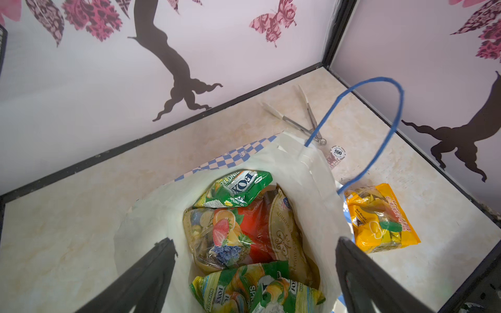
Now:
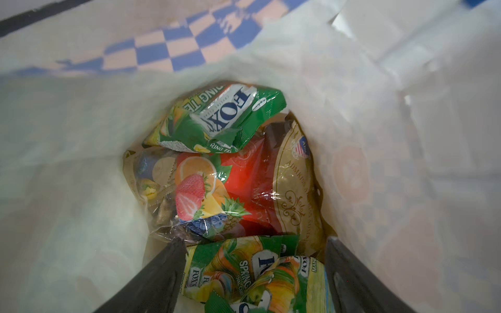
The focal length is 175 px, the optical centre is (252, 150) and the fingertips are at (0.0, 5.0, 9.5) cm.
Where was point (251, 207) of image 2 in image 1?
[255, 241]
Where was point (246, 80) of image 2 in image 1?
[251, 168]
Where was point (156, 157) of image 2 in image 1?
[202, 212]
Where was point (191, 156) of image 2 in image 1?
[222, 209]
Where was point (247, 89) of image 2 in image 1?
[252, 172]
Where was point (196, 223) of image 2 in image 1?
[222, 254]
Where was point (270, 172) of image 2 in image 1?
[266, 219]
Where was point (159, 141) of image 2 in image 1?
[204, 202]
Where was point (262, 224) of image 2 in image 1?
[263, 254]
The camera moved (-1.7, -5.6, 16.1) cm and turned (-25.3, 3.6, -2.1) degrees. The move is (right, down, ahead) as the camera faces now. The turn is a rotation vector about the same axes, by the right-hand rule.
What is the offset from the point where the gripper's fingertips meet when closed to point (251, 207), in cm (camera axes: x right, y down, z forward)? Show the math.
Same point in image 1: (255, 241)
Lens distortion: small, but non-square pixels can throw off triangulation
Depth ≈ 19.8 cm
Right of the camera ≈ -0.1 cm
Down from the camera ≈ 6.1 cm
From the fingertips = (right, down, depth) - fingertips = (-0.1, 6.1, 19.8) - (0.0, 5.0, 9.5) = (-0.1, 1.1, 10.3) cm
Would closing now pinch that exact spot? no
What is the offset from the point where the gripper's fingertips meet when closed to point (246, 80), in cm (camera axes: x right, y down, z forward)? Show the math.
Same point in image 1: (251, 168)
Lens distortion: small
Corrected for the turn = (251, 168) rotated by (25.3, -3.6, 2.1) degrees = (240, 88)
Disparity in y = 88 - 80 = 8 px, too small to triangulate
Depth ≈ 19.2 cm
Right of the camera ≈ -0.7 cm
Down from the camera ≈ -7.2 cm
From the fingertips = (right, down, depth) - fingertips = (-0.7, -7.2, 19.2) - (0.0, 5.0, 9.5) = (-0.7, -12.2, 9.7) cm
Would closing now pinch that exact spot? no
